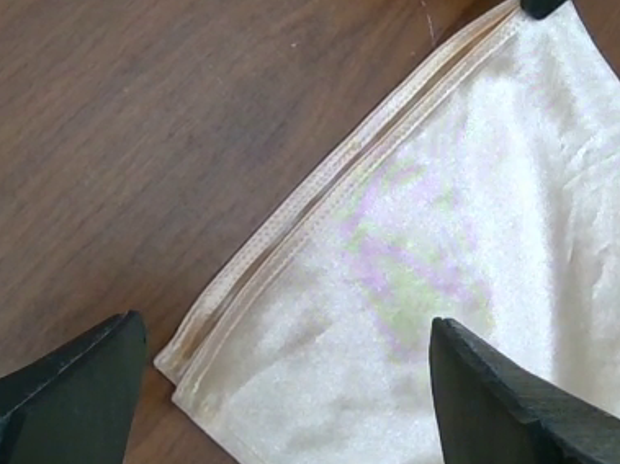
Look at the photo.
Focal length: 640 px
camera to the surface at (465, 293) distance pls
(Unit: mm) 284 mm.
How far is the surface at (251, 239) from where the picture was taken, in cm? 25.6 cm.
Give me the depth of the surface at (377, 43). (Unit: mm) 278 mm.
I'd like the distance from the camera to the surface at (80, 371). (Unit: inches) 4.3 in.
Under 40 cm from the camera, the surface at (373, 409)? Yes.
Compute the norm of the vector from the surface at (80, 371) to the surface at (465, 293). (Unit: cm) 20.5 cm.
